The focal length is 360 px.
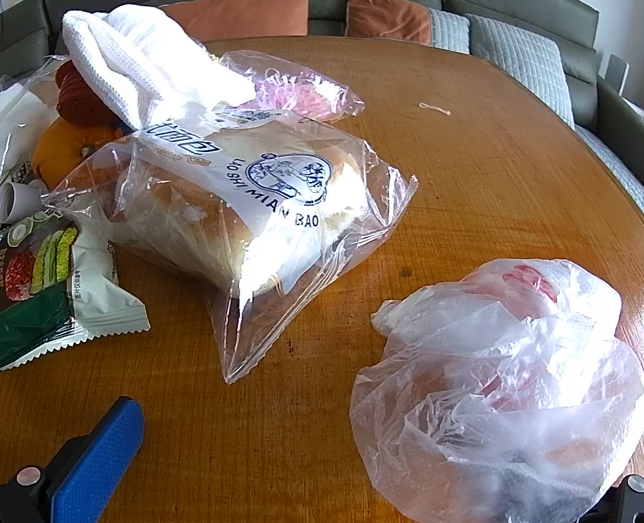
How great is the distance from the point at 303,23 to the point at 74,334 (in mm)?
1127

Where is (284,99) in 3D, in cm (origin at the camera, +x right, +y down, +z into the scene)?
(-2.0, -9.6, 19.5)

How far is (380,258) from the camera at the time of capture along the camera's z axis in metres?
0.149

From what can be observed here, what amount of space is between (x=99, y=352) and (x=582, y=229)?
0.867 ft

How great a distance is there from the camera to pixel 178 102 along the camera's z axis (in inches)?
4.77

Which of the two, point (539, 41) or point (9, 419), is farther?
point (539, 41)

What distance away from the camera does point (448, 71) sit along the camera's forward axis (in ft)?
1.169

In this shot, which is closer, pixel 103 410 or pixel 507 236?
pixel 103 410

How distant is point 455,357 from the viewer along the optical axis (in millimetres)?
78

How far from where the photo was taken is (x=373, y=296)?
0.443 ft

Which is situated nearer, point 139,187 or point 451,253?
point 139,187

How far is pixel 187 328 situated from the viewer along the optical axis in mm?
120

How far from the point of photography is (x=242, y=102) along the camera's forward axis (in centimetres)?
14.8

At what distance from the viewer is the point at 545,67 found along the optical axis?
2.948ft

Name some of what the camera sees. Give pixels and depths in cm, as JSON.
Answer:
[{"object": "crumpled plastic bag", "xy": [495, 401], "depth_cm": 6.8}]

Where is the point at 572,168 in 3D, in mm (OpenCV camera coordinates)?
(210, -83, 239)

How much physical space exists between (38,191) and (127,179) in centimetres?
10.3

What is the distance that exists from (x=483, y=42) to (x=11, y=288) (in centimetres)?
125.1
